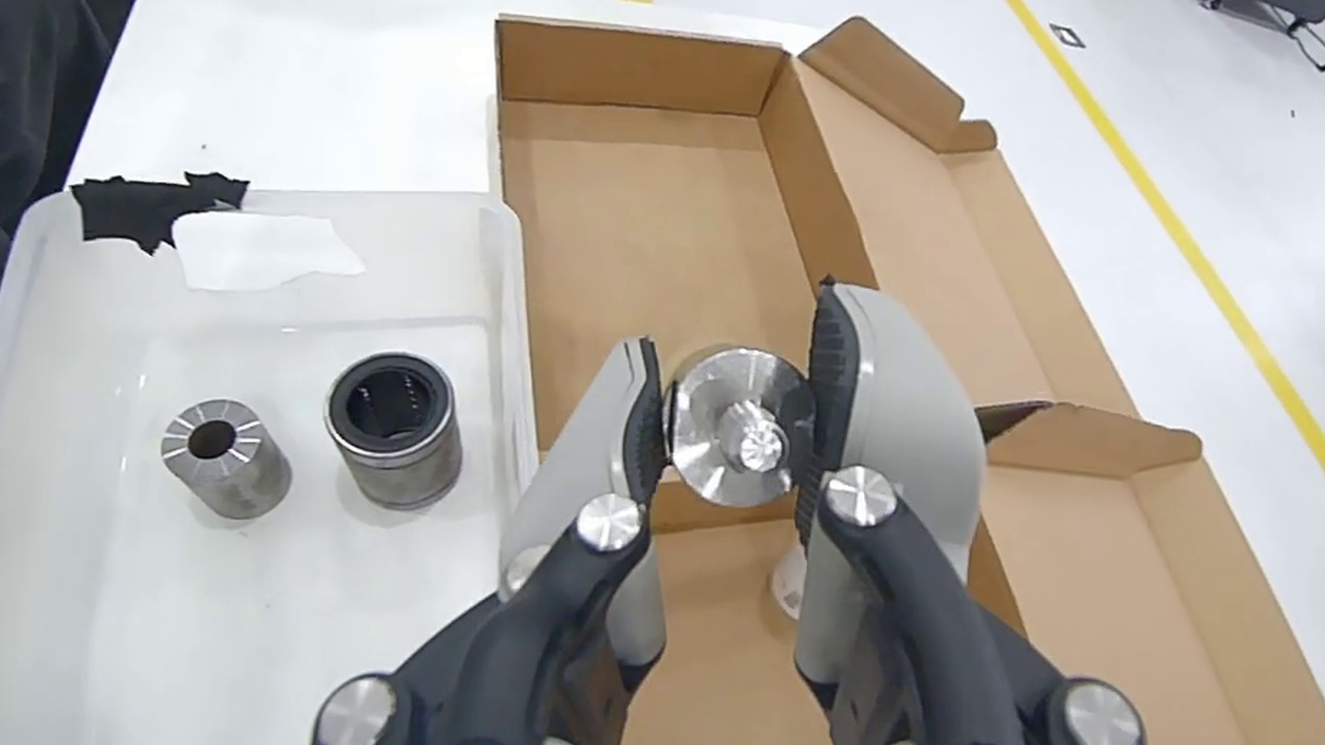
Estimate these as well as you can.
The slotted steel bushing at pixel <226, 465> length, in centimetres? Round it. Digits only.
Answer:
6
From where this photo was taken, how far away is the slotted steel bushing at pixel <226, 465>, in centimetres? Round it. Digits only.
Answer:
28
